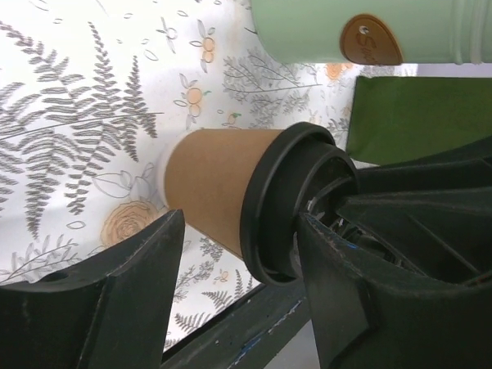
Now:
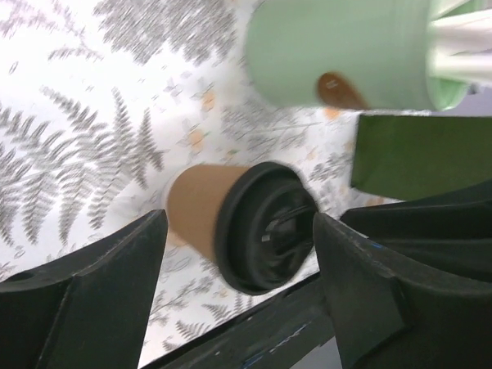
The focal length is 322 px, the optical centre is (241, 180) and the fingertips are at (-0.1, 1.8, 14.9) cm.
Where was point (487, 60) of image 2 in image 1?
out of view
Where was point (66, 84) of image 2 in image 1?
[24, 14]
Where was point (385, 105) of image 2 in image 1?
[424, 59]
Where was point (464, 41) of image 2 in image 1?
out of view
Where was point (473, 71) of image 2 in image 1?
out of view
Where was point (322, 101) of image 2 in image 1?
[341, 55]
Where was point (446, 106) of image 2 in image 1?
out of view
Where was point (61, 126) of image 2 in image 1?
[20, 74]
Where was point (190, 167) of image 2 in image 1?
[189, 133]
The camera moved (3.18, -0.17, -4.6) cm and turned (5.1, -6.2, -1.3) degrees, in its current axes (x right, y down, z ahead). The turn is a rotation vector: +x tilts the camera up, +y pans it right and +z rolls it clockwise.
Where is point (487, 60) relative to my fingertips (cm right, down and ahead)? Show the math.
Same point in image 1: out of view, so can't triangulate
Depth ≈ 23.0 cm
Right of the camera ≈ 17.8 cm
Down from the camera ≈ -8.7 cm
Offset = (right, down, depth) - fingertips = (17.8, -8.7, 23.0) - (-0.1, 1.8, 14.9) = (17.9, -10.5, 8.1) cm
Would closing now pinch that exact spot? no
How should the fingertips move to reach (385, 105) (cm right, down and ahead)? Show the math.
Same point in image 1: (424, 59)
Lens distortion: small
Corrected for the turn = (424, 59) rotated by (-5.1, 6.2, 1.3) degrees = (469, 88)
Parallax in x = 469 - 385 = 84 px
Pixels from centre = 469 - 241 = 228 px
Depth = (focal length * move right - pixels from centre * move ahead) / parallax = (322 * 3.18 - 228 * (-4.6)) / 84 = (1023.96 - (-1048.8)) / 84 = 2072.76 / 84 = 24.7 cm
Right of the camera = (x - centre x) * depth / focal length = (385 - 241) * 24.7 / 322 = 11.0 cm
Down from the camera = (y - centre y) * depth / focal length = (105 - 180) * 24.7 / 322 = -5.8 cm
Offset = (right, down, depth) - fingertips = (11.0, -5.8, 24.7) - (-0.1, 1.8, 14.9) = (11.1, -7.6, 9.8) cm
Would closing now pinch that exact spot? no
